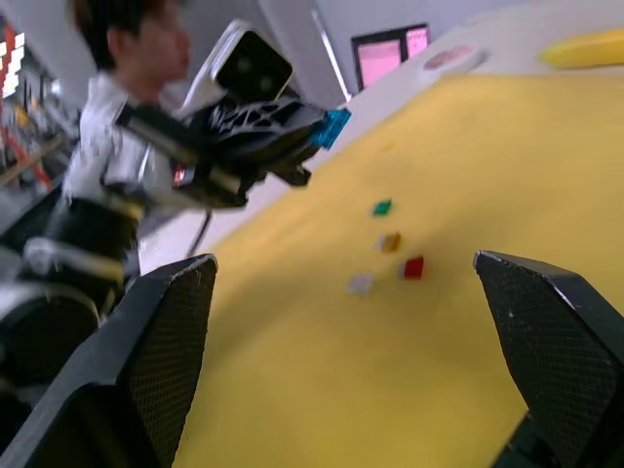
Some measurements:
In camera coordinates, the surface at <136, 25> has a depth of 0.798 metres.
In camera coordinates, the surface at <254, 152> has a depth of 0.192 metres.
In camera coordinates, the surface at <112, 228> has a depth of 0.288 metres.
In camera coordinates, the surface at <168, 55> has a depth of 0.848 metres.
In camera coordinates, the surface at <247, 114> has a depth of 0.198 metres.
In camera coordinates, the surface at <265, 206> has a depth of 0.523 metres.
